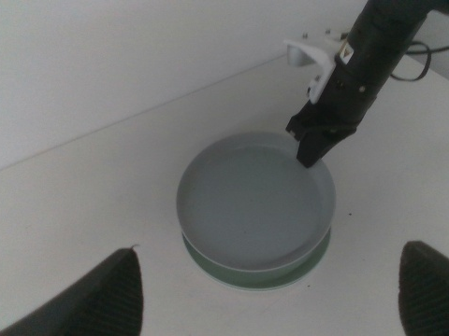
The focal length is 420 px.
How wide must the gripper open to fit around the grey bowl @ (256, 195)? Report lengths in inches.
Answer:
~7.2in
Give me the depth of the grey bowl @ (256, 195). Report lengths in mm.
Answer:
~519mm
